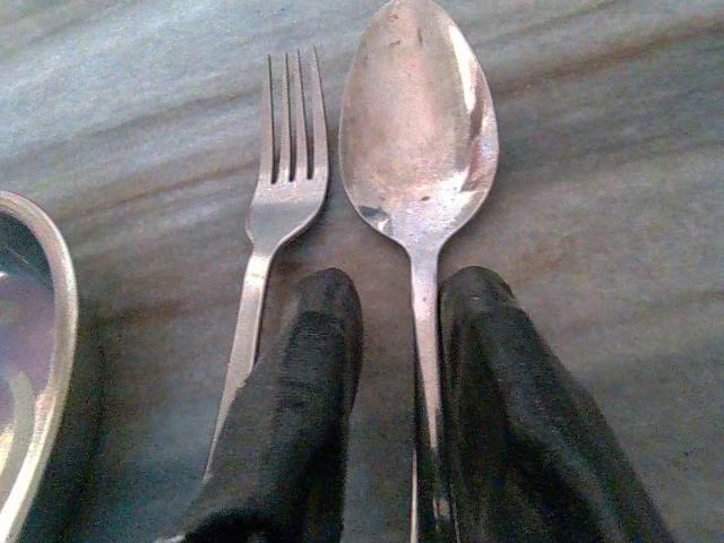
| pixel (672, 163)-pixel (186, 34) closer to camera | Pixel (672, 163). |
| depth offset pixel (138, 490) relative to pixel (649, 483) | 0.024 m. |
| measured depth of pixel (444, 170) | 0.111 m. |
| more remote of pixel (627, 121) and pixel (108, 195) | Pixel (108, 195). |
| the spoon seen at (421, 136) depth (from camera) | 0.116 m. |
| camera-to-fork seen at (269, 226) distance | 0.116 m. |
